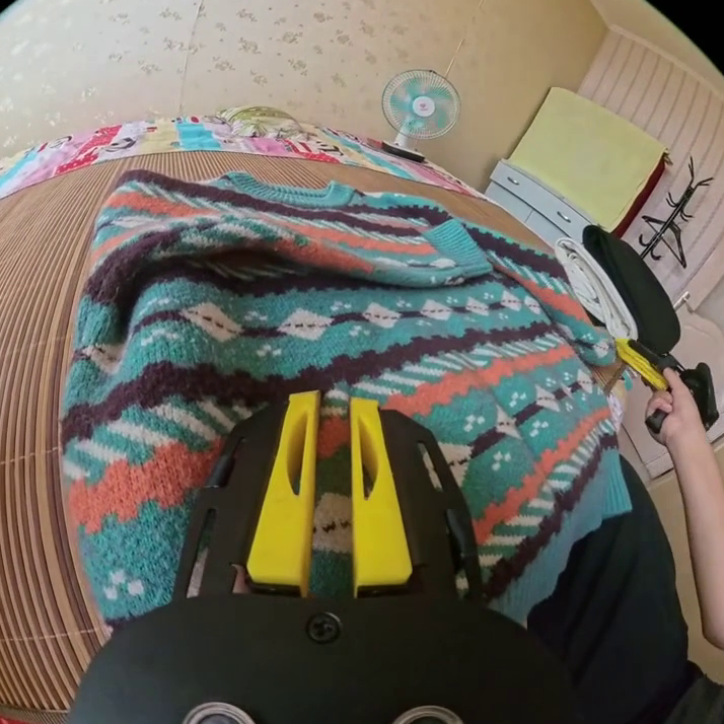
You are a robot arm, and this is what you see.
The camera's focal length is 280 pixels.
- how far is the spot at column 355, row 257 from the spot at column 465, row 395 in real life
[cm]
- 17.6 cm
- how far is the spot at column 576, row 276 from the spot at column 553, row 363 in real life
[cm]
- 56.0 cm
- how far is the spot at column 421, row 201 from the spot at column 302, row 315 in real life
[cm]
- 43.6 cm
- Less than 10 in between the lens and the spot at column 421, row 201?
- No
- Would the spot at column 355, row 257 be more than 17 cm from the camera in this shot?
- Yes
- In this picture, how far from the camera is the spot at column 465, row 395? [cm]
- 24.3 cm
